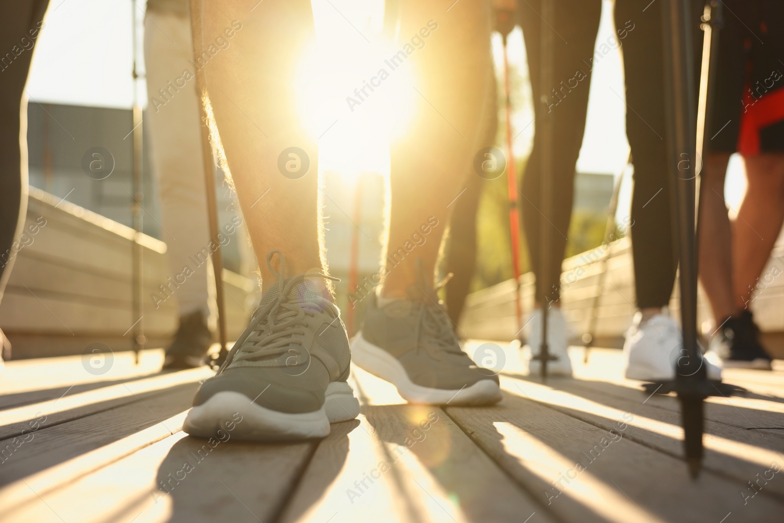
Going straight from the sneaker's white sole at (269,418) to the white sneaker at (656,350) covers 75 cm.
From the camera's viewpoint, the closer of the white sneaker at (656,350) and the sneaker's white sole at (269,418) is the sneaker's white sole.
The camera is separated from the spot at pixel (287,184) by 84 cm.
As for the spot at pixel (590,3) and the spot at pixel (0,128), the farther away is the spot at pixel (590,3).
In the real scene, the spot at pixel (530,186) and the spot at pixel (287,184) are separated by 95 cm, point to point.
